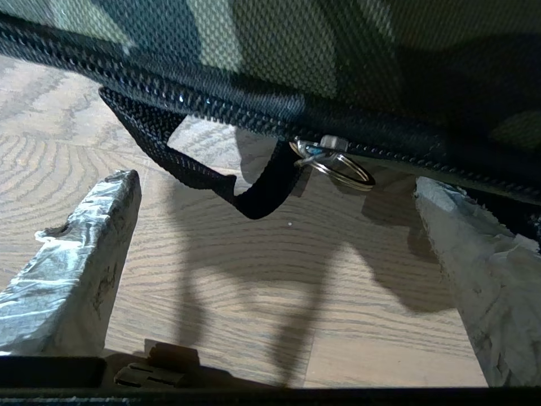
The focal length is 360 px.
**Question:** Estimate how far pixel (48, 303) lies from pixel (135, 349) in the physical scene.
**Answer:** about 32.4 cm

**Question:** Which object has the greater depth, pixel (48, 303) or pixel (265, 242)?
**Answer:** pixel (265, 242)

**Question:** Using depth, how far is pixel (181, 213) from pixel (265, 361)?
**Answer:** about 15.7 cm

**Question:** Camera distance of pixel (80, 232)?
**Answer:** about 8.1 cm

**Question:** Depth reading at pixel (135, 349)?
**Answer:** about 34.9 cm

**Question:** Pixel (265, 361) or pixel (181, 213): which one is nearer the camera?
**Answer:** pixel (181, 213)

